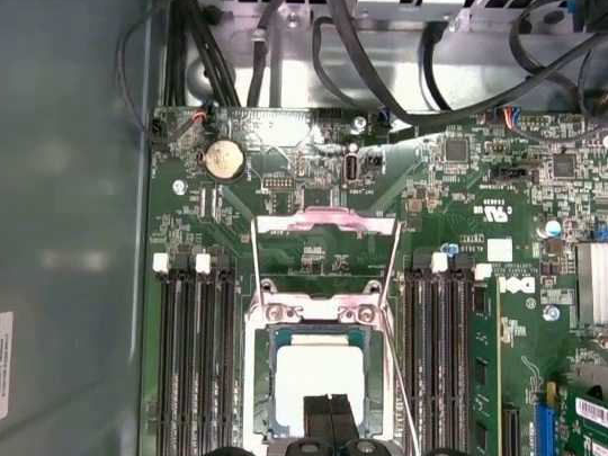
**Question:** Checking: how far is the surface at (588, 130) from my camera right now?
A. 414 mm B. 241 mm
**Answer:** B

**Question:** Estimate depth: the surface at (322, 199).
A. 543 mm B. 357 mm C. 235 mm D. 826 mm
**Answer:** C

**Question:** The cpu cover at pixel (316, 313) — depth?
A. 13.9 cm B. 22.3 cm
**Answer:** B

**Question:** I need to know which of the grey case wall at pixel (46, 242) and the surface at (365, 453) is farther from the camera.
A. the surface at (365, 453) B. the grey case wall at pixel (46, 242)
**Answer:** B

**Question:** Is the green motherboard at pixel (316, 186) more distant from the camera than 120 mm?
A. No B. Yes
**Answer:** B

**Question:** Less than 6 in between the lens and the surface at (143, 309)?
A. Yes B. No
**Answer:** B

